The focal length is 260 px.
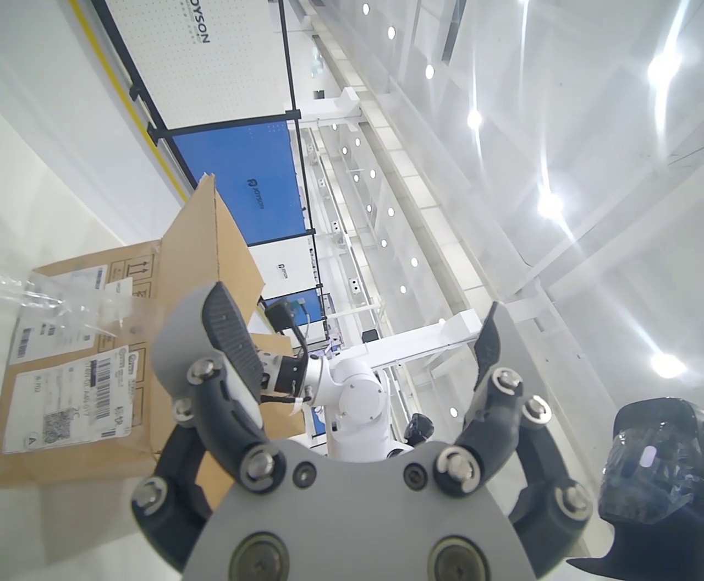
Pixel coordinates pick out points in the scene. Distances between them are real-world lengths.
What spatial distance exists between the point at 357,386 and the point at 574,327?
4649 millimetres

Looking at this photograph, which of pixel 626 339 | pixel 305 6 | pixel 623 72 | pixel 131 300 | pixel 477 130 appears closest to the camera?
pixel 131 300

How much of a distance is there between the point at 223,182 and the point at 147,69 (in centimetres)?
93.0

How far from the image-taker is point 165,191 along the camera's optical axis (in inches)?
78.22

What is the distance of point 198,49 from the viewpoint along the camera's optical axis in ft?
5.271

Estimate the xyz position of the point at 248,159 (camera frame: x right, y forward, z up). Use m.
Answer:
(-0.987, 2.288, 1.157)

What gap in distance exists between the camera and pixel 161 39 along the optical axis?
151.2 centimetres

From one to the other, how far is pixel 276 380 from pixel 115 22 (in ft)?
7.926

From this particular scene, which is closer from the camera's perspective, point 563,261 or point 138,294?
point 138,294

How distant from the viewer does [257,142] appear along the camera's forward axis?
86.00 inches

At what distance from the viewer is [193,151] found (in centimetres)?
210.2

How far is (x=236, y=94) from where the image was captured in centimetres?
187.4

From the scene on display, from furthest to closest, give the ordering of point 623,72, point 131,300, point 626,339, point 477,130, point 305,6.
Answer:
point 305,6, point 477,130, point 626,339, point 623,72, point 131,300

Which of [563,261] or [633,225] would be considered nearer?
[633,225]

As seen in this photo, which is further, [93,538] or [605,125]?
[605,125]

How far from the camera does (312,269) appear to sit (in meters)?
3.920

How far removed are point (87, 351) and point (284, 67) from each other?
7.631ft

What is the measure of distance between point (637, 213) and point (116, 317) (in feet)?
14.330

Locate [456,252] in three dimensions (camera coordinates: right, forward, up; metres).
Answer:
(1.925, 5.196, 0.738)

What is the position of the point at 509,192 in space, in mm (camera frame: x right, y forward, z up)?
(2390, 4145, 1558)

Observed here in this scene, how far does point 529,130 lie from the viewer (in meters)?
3.593

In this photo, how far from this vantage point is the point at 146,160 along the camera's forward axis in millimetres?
1790

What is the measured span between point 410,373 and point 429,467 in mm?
7099
